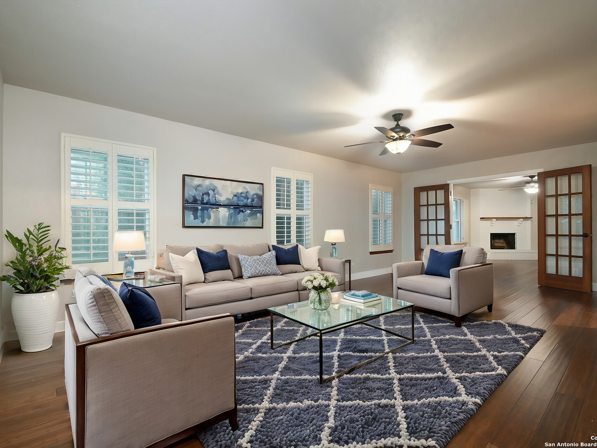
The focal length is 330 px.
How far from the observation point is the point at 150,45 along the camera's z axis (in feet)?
8.33

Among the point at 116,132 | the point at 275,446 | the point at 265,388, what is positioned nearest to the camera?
the point at 275,446

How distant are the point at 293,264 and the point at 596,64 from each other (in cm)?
378

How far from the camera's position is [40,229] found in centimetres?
331

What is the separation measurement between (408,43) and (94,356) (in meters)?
2.79

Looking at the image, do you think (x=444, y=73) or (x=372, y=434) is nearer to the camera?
(x=372, y=434)

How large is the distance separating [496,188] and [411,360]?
10174mm

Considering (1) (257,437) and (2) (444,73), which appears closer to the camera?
(1) (257,437)

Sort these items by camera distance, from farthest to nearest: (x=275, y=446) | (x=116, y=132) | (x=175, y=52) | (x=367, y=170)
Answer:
(x=367, y=170)
(x=116, y=132)
(x=175, y=52)
(x=275, y=446)

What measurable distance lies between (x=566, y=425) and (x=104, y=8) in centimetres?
374

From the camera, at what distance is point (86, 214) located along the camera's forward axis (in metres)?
3.62

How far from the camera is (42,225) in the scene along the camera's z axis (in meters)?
3.34

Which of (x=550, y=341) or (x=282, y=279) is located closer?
(x=550, y=341)

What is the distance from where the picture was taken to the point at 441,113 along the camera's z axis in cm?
395

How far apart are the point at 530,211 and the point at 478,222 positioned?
155 centimetres

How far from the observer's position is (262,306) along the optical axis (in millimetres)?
3803

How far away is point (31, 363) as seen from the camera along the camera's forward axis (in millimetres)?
2668

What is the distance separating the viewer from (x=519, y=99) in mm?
3523

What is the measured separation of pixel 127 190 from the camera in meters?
3.89

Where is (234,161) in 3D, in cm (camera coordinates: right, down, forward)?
(-96, -92, 490)

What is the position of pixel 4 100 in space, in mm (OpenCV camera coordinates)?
(-2848, -1195, 3185)

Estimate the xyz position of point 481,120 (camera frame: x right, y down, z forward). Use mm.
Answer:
(2328, -1317, 4162)

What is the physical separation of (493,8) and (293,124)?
8.51 feet
